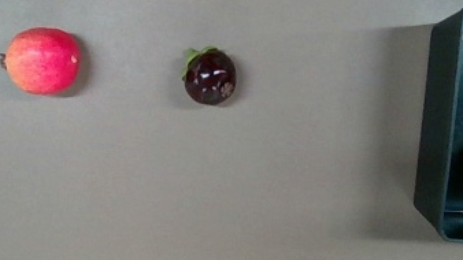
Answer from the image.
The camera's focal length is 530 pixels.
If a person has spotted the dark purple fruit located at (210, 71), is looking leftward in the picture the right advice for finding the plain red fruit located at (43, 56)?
yes
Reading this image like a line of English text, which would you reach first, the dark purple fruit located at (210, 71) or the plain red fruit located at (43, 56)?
the plain red fruit
